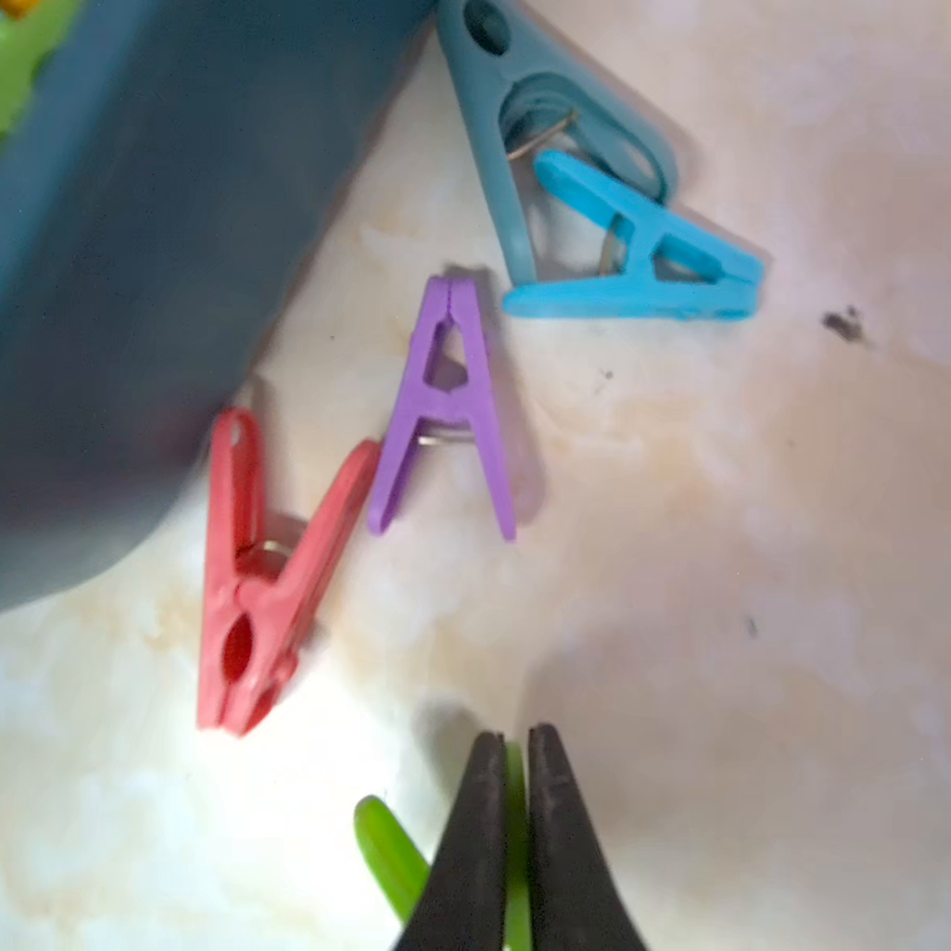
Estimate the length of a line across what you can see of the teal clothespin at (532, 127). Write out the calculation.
Real size ≈ 2.9 cm
Opposite edges: (471, 146), (622, 100)
Size in the image = sqrt((622 - 471)^2 + (146 - 100)^2) = 158 px
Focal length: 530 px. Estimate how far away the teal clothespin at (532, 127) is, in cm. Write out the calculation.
Depth = focal length * real size / size in the image = 530 * 2.9 / 158 = 9.7 cm
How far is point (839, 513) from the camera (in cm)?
10.6
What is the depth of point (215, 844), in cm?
10.7
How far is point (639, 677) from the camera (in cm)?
10.6
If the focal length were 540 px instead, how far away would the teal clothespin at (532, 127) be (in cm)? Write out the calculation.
Depth = focal length * real size / size in the image = 540 * 2.9 / 158 = 9.9 cm
